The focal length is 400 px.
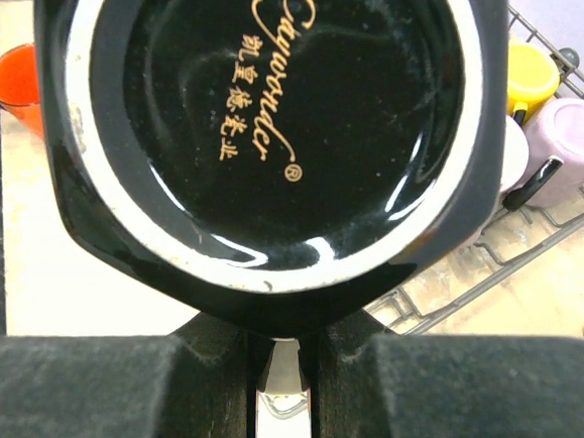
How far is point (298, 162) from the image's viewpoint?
7.4 cm

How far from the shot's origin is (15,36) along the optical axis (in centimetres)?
55.0

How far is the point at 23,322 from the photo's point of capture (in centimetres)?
40.4

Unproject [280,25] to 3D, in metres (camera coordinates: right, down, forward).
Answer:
(-0.002, -0.035, 0.071)

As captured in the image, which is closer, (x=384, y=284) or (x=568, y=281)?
(x=384, y=284)

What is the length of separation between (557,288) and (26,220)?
0.592 metres

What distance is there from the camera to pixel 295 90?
0.072 m

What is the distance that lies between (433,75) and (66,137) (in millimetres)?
65

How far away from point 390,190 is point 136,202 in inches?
1.81

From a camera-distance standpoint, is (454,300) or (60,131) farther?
(454,300)

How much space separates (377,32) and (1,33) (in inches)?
26.94

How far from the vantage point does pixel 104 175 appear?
0.219 ft

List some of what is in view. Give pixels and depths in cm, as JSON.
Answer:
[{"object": "black cup", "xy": [281, 125], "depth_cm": 7.3}]

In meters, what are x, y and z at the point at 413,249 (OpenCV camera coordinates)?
(0.021, 0.005, 0.070)

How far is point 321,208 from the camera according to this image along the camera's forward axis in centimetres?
7.5

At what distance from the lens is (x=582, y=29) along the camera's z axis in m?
0.462

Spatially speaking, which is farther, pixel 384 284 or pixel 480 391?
pixel 384 284

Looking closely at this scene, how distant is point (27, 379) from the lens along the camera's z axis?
0.106 ft
